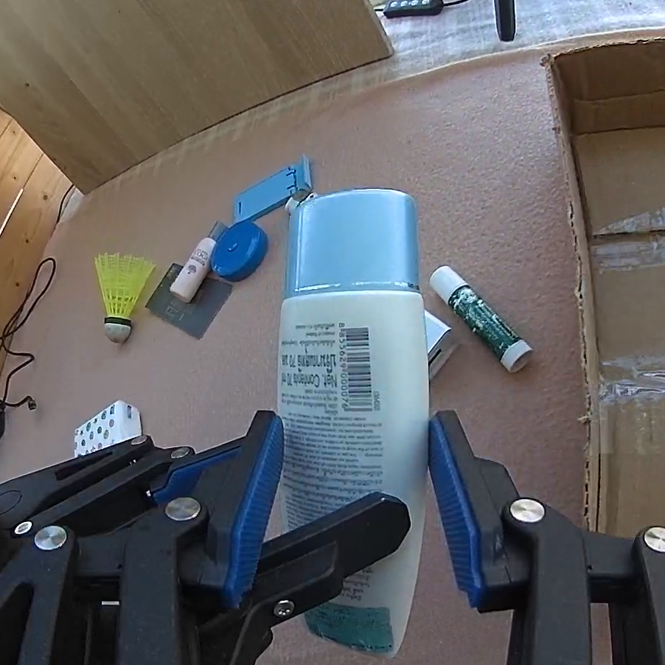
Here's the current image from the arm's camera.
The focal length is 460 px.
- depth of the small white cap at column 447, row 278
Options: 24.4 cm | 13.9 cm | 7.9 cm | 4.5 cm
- 24.4 cm
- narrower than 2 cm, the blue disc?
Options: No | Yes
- No
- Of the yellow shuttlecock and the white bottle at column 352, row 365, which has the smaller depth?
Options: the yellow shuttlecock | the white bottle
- the white bottle
